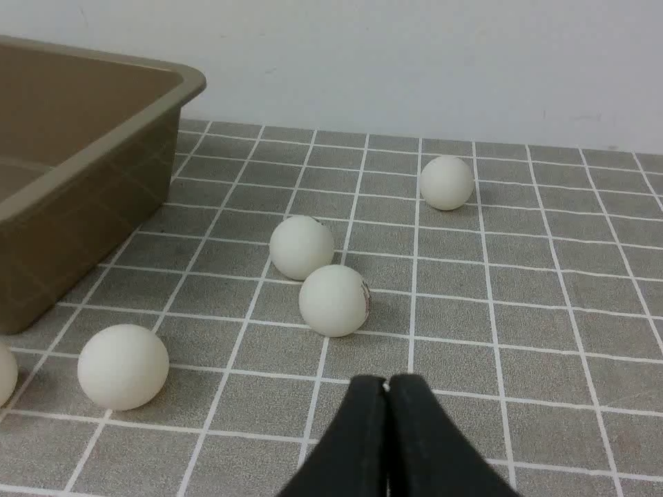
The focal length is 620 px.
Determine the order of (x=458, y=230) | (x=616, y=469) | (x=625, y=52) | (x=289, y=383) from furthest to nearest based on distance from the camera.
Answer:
(x=625, y=52) → (x=458, y=230) → (x=289, y=383) → (x=616, y=469)

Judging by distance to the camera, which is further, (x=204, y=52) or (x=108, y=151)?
(x=204, y=52)

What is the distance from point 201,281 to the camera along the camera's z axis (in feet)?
1.300

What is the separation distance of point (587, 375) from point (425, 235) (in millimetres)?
154

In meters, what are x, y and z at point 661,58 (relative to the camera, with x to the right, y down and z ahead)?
(0.272, -0.157, 0.507)

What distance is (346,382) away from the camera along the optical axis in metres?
0.329

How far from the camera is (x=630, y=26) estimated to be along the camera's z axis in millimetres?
494

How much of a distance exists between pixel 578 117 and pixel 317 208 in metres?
0.256

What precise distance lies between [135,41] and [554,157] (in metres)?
0.379

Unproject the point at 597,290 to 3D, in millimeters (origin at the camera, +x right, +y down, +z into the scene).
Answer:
(172, 27, 397)

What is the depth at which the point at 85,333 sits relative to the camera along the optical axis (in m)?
0.358

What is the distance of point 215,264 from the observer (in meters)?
0.412

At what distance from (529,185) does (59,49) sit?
370 mm

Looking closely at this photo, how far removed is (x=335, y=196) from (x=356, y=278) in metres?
0.154

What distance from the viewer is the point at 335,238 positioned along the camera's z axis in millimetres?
440

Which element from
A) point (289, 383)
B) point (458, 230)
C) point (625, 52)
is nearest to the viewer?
point (289, 383)

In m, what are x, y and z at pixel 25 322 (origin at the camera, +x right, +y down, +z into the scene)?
(-0.166, 0.040, 0.352)

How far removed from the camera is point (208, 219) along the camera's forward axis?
17.96 inches

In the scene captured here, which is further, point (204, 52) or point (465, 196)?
point (204, 52)

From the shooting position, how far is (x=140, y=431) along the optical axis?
30.2cm

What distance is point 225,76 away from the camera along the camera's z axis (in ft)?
1.849

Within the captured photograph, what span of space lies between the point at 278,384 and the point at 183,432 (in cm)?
5.2

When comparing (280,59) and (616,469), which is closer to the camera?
(616,469)
